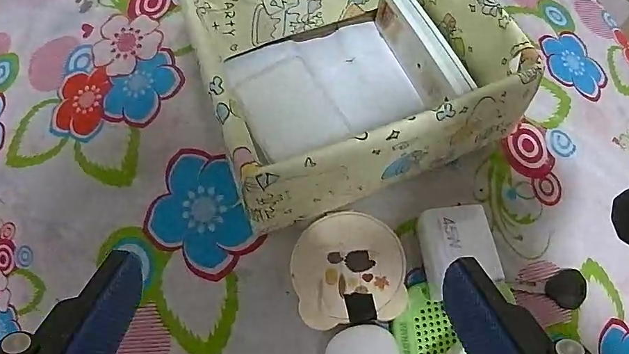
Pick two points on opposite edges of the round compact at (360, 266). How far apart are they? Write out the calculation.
Physical size ≈ 7.3 cm
Edges: (291, 276), (404, 260)
Size in the image = √((404 - 291)² + (276 - 260)²) = 114 px
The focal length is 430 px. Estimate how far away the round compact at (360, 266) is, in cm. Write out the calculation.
Depth = focal length × physical size / size in the image = 430 × 7.3 / 114 = 27.5 cm
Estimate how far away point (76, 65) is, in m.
0.354
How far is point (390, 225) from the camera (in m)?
0.285
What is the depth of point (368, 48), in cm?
34.7
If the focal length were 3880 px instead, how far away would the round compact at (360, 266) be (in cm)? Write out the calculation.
Depth = focal length × physical size / size in the image = 3880 × 7.3 / 114 = 248.5 cm
